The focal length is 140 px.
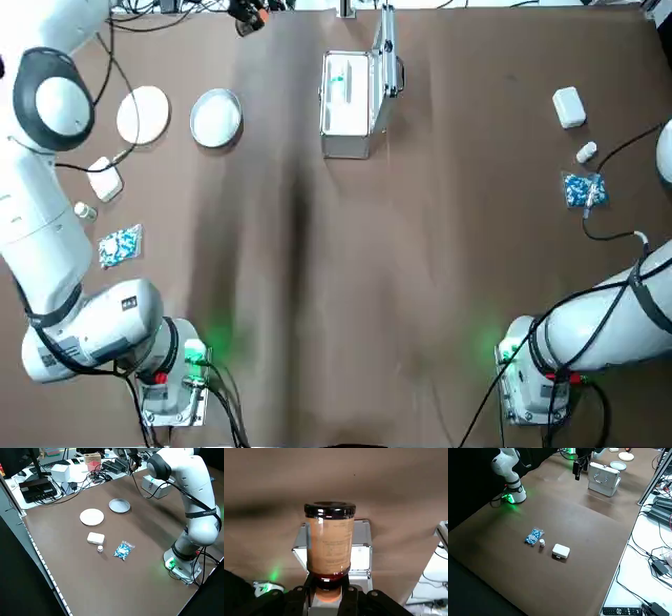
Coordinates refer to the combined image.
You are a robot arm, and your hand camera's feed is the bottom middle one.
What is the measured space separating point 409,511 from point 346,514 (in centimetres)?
39.7

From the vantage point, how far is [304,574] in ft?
2.779

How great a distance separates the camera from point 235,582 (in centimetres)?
90.9

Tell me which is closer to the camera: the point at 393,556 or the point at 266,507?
the point at 266,507

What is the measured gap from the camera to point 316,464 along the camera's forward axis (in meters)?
0.342

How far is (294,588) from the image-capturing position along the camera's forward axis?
0.358 feet

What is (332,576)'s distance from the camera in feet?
0.395

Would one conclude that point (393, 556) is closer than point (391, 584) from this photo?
Yes

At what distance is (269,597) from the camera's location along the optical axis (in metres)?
0.097

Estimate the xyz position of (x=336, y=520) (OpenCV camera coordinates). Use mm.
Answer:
(0, -10, 102)

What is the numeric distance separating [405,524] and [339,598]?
0.421 m

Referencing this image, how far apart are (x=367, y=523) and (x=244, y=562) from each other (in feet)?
2.458

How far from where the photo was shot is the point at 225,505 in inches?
18.31

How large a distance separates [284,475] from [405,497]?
0.347m

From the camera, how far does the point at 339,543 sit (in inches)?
4.38

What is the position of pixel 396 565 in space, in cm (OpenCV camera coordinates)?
(29.9, 15.6, 67.6)
